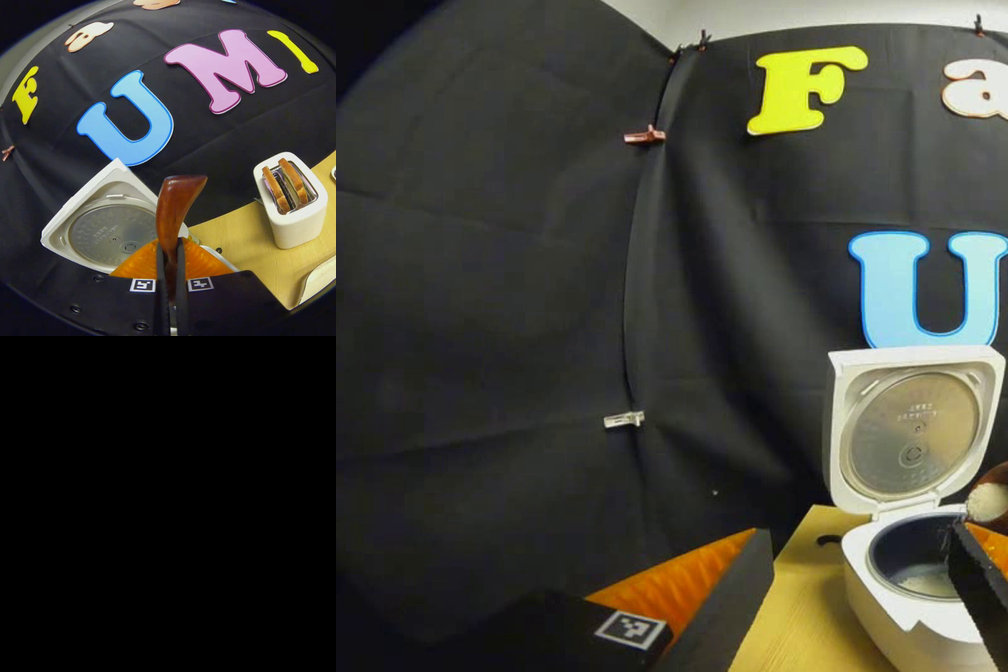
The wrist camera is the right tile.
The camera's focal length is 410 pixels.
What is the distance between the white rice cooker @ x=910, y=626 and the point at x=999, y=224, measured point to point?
80.1 cm

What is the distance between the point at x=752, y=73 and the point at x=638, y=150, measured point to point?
36.3 cm

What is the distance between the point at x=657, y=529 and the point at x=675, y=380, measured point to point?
44.3 cm

